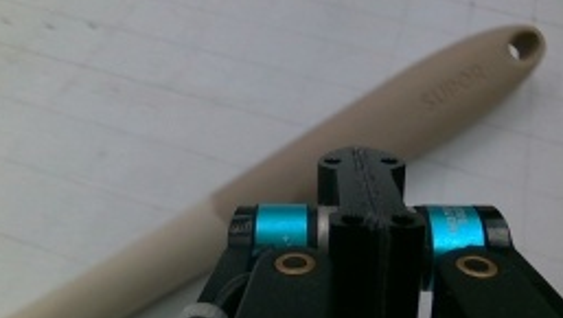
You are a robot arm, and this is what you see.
The distance of the surface at (336,156) from the surface at (345,84) is about 7 centimetres.
The straight-line distance between the surface at (500,75) and the surface at (55,110) is 14 centimetres.
The depth at the surface at (423,163) is 14 centimetres.
Along the camera's viewing axis, the surface at (55,110) is 15 centimetres out.
Judging by eye, the surface at (147,128) is 15 centimetres from the camera.
From the viewpoint of this photo, the surface at (500,75) is 14 centimetres away.
